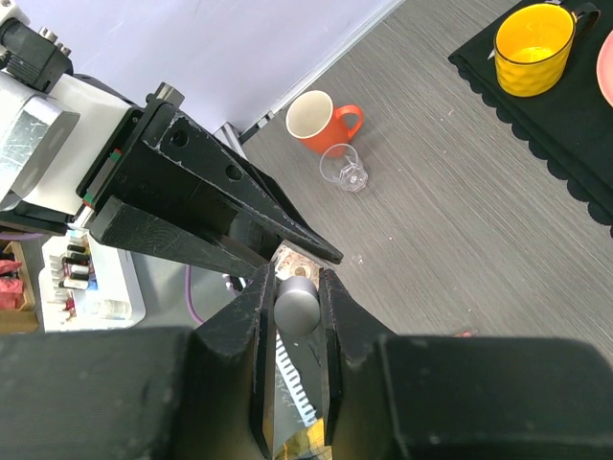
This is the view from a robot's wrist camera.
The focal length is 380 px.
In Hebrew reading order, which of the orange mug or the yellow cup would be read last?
the orange mug
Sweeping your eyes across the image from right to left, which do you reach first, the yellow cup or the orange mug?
the yellow cup
